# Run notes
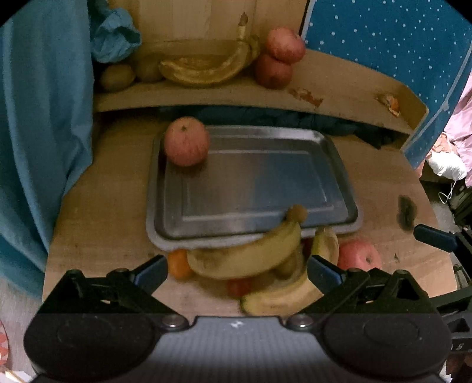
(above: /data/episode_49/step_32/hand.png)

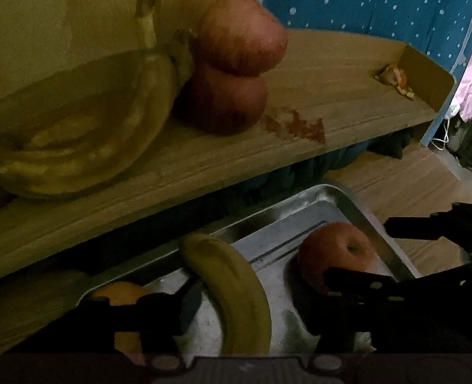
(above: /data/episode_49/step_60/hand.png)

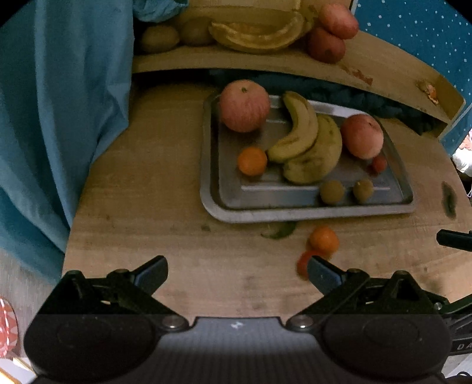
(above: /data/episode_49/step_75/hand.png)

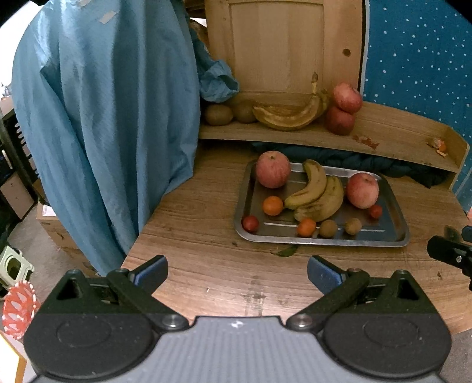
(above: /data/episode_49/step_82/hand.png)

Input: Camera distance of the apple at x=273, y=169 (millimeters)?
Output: It's about 385 millimetres away.
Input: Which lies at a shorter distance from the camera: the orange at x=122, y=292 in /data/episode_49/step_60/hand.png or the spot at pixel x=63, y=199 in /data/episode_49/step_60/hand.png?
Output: The orange at x=122, y=292 in /data/episode_49/step_60/hand.png is in front.
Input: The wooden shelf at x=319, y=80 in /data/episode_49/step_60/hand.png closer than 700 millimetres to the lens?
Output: Yes.
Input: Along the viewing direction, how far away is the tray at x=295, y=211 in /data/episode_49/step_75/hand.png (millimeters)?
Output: Estimated at 224 millimetres.
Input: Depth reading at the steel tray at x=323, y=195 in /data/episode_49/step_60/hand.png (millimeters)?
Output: The camera is 288 millimetres from the steel tray at x=323, y=195 in /data/episode_49/step_60/hand.png.
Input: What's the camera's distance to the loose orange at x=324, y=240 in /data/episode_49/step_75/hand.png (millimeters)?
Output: It's 203 millimetres away.
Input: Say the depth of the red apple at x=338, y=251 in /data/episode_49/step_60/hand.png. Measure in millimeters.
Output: Somewhere near 195 millimetres.
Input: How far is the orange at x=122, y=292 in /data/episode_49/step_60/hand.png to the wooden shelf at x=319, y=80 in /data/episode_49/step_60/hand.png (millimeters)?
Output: I'd say 312 millimetres.
